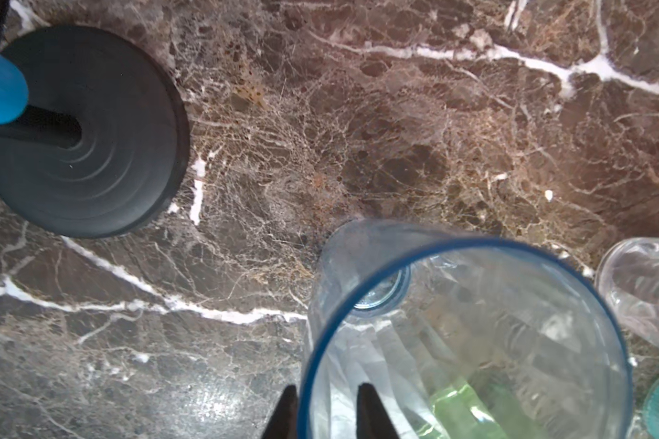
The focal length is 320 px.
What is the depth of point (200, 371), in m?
0.213
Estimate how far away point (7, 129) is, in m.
0.135
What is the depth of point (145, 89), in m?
0.180
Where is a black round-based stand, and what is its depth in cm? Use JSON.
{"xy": [91, 188], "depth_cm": 18.1}
